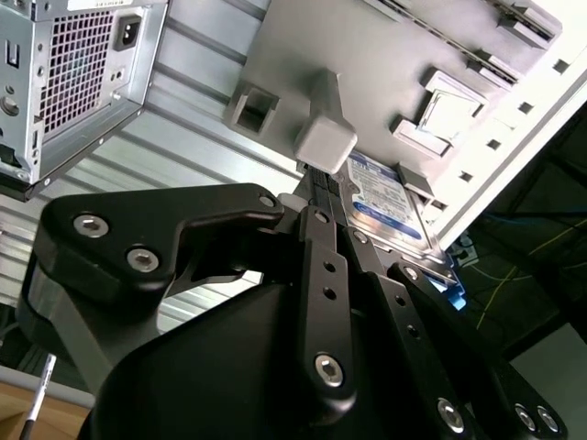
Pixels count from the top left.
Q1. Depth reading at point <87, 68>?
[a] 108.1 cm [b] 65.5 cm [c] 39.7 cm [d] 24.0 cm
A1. [d] 24.0 cm

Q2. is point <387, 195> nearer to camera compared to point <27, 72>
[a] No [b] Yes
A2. [a] No

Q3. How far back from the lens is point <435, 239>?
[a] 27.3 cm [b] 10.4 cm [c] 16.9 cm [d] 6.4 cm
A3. [a] 27.3 cm

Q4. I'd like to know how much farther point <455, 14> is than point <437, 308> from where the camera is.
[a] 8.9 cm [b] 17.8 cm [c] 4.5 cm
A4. [b] 17.8 cm

